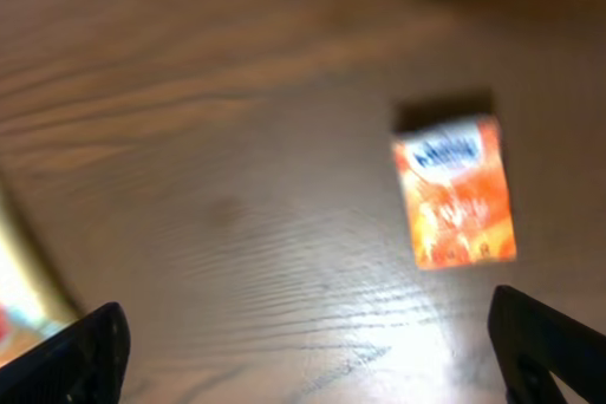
To get my fingers lined up with the packet located at (449, 163), which way and how far do I move sideways?

Best guess: 7.5 centimeters right.

Compute the distance along the gripper's forward axis from the finger tips to the packet located at (449, 163).

Something like 10.7 centimeters.

Vertical offset of the packet located at (449, 163) w.r.t. gripper axis, tool frame.

Move 0.4 centimeters up.

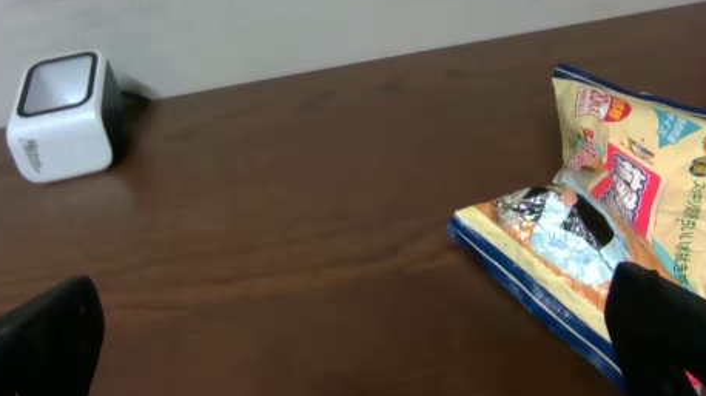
To get my fingers lined up with the yellow chip bag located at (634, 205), which way and how far do I move sideways?

Best guess: 18.0 centimeters right.

Compute the distance along the gripper's forward axis from the finger tips to the yellow chip bag.

Something like 19.3 centimeters.

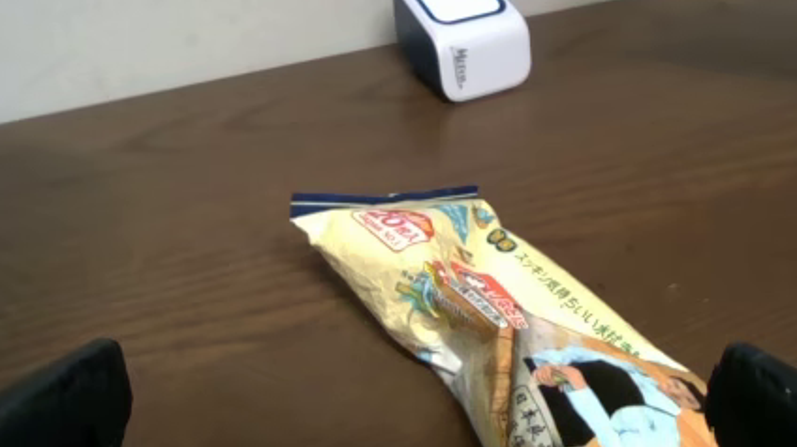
To get my fingers lined up with the packet located at (583, 402), which way and how far do I move sideways?

Best guess: 5.7 centimeters right.

Compute the distance along the gripper's forward axis from the finger tips to the packet located at (583, 402).

Something like 7.6 centimeters.

